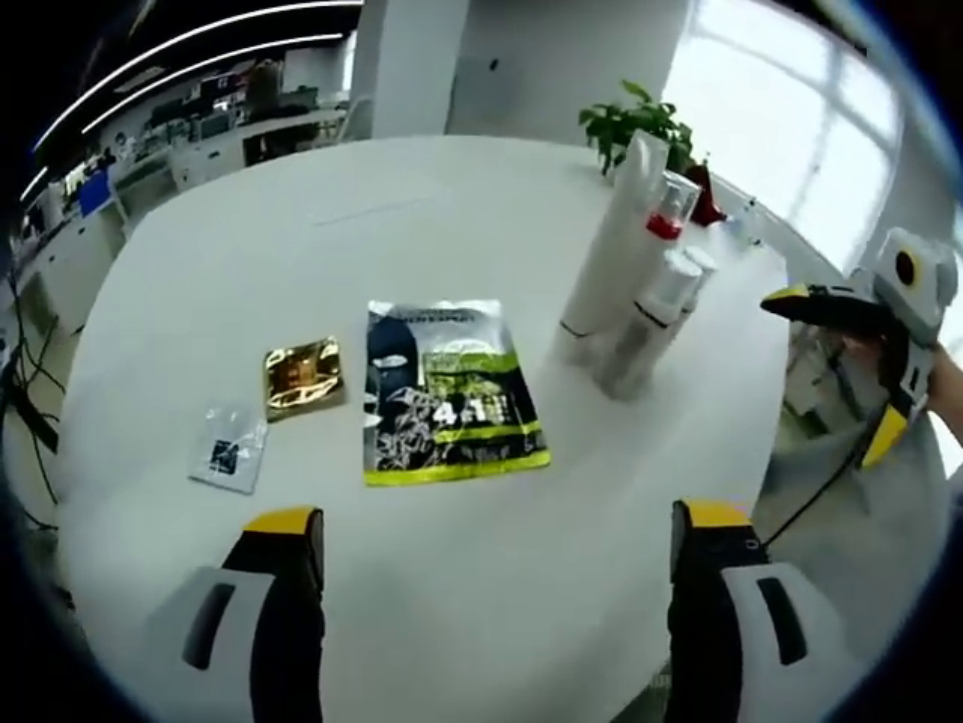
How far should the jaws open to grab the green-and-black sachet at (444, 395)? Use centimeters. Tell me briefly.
Maybe 11.9 cm.

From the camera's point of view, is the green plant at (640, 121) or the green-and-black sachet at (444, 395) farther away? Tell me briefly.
That's the green plant.

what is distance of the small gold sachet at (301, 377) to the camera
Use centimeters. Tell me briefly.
Looks like 21.0 cm.

